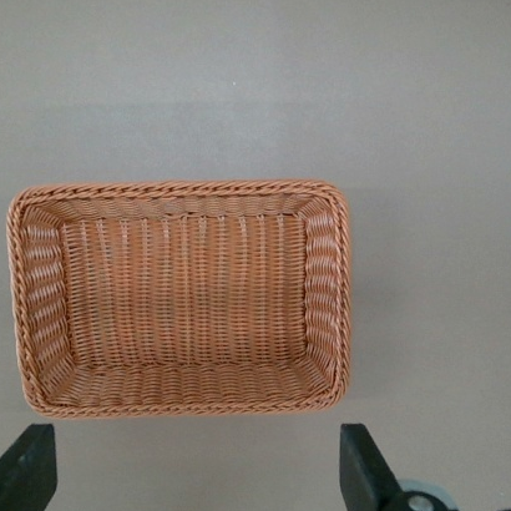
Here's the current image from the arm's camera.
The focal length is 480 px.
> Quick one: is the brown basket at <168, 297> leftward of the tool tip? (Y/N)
Y
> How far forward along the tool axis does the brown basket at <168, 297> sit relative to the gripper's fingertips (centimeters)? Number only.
38.4
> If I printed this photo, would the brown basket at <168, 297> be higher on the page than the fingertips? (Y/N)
Y
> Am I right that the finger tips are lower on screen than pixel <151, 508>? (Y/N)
N
